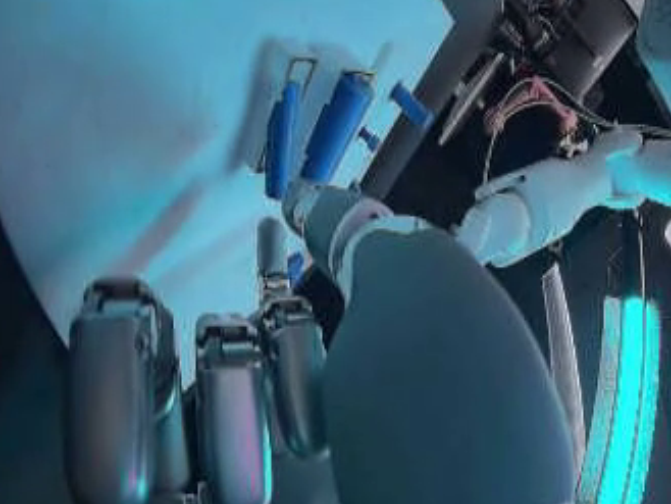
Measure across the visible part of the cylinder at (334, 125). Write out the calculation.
Actual size ~ 2.3 cm
Endpoints: (318, 118), (355, 135)
Size in pixels = sqrt((355 - 318)**2 + (135 - 118)**2) = 41 px
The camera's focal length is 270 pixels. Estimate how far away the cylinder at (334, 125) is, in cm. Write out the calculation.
Distance = focal length * actual size / size in pixels = 270 * 2.3 / 41 = 15.1 cm
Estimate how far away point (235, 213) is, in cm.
16.8
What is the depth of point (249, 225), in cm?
19.4
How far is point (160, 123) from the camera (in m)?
0.082
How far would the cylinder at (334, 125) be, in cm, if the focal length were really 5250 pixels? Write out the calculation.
Distance = focal length * actual size / size in pixels = 5250 * 2.3 / 41 = 294.5 cm
